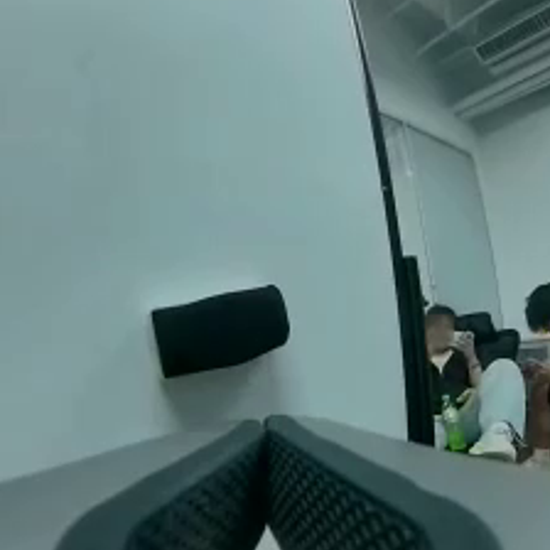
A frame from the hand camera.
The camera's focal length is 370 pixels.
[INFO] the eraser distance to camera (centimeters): 27.0
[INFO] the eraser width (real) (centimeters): 5.6
